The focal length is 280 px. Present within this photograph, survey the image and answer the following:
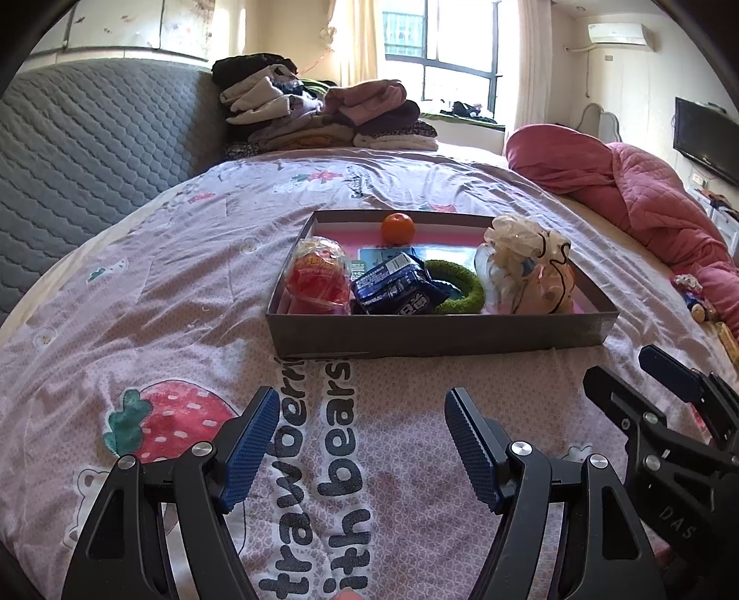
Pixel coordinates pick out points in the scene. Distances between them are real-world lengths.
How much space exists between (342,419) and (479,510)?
0.301 ft

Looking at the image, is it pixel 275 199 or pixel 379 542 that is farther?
pixel 275 199

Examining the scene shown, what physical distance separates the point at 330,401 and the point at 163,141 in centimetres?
104.7

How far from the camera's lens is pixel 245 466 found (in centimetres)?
7.4

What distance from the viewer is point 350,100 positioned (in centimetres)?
98.0

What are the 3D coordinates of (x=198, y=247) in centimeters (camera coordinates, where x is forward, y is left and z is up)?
(33.0, 22.5, 9.3)

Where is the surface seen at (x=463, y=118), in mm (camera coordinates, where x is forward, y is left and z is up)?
(2247, -989, 1995)

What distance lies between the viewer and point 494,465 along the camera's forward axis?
0.221ft

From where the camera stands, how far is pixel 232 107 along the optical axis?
93.1 cm

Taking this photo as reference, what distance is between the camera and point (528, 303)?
197 mm

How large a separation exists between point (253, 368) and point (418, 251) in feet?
0.74

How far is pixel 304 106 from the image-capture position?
103.1cm

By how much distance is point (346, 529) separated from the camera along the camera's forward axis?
0.11 metres

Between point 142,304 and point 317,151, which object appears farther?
point 317,151

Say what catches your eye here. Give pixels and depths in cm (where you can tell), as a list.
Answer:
- shallow grey box (433, 335): 18.8 cm
- green ring (461, 283)
- cream gauze pouch (526, 268): 19.4 cm
- small wrapped toy (692, 294)
- bedsheet (184, 286): 25.3 cm
- dark blue snack packet (397, 286): 19.2 cm

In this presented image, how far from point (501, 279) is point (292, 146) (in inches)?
48.13

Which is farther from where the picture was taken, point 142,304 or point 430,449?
point 142,304

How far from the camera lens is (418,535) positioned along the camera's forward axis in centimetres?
10.4
